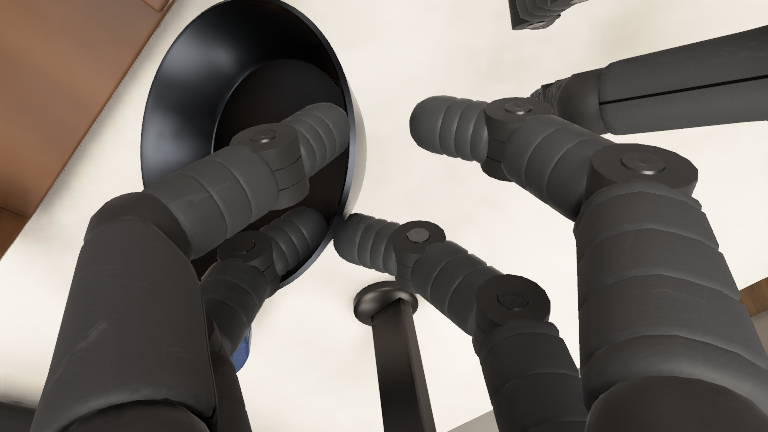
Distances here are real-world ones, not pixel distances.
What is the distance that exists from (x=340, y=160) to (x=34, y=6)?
16.3 centimetres

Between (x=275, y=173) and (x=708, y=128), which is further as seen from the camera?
(x=708, y=128)

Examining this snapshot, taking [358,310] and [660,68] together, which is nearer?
[660,68]

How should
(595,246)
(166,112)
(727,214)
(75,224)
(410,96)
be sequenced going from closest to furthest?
(595,246) → (166,112) → (410,96) → (75,224) → (727,214)

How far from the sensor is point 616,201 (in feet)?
0.228

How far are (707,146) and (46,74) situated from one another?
42.1 centimetres

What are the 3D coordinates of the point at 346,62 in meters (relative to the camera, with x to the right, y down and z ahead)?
(-0.021, -0.087, 0.241)

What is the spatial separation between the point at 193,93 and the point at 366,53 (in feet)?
0.346

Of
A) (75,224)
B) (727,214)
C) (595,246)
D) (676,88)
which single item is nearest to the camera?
(595,246)

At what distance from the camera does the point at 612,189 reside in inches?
2.86

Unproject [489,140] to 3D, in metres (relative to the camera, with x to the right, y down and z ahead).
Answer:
(0.026, -0.019, 0.104)

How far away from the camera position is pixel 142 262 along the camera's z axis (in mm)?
65

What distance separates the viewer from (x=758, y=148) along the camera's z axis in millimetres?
323

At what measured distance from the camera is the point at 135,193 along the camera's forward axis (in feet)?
0.270

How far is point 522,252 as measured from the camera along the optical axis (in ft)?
1.216

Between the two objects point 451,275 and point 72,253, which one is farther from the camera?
point 72,253

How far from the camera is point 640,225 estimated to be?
6.3cm

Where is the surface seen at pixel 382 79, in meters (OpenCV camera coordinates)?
(-0.001, -0.080, 0.250)

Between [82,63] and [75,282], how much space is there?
19.4cm

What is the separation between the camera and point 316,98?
15.4 cm

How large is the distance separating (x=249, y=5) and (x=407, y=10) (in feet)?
0.370

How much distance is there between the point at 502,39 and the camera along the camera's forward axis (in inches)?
9.56

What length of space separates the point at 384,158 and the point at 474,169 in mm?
66
